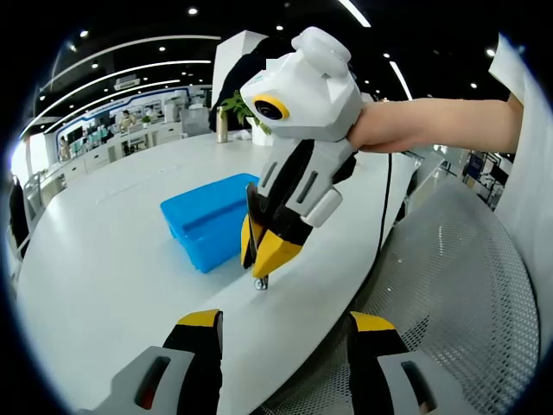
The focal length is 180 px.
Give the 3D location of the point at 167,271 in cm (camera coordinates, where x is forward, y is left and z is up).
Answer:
(19.6, 15.5, -6.3)

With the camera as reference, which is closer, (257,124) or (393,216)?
(393,216)

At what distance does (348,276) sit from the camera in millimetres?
222

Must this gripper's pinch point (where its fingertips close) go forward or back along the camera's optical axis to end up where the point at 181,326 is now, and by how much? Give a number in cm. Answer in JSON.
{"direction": "back", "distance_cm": 4.3}

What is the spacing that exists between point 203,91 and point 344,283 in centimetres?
532.0

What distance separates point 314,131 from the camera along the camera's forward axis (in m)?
0.112

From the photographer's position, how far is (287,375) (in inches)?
4.74

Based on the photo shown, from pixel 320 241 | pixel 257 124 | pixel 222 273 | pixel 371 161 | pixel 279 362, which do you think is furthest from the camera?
pixel 371 161

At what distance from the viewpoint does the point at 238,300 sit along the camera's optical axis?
183 millimetres

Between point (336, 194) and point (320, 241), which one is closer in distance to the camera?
point (336, 194)

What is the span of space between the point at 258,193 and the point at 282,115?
0.264 feet

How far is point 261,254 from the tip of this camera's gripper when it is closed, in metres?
0.054

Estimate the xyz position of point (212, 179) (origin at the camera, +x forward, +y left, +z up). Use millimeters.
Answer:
(429, 186, 113)

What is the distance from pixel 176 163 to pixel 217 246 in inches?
19.40

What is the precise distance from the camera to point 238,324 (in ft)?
0.522

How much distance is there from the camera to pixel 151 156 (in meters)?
0.620

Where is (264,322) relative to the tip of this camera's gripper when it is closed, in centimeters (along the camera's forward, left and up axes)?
(4.9, 2.5, -4.2)

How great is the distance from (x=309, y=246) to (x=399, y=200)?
34.7 centimetres

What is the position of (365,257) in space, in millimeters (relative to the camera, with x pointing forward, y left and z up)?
(253, -118, -50)

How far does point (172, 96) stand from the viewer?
3191mm

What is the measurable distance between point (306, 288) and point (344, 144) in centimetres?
16.0

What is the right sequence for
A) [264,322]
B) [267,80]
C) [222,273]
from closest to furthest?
1. [267,80]
2. [264,322]
3. [222,273]

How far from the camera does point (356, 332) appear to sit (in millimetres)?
80

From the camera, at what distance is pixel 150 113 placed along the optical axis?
3.069 metres

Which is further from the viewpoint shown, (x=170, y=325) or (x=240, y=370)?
(x=170, y=325)

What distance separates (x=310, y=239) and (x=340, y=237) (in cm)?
5.1

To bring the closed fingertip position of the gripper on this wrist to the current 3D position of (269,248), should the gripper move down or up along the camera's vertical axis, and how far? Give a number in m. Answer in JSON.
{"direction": "up", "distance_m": 0.039}
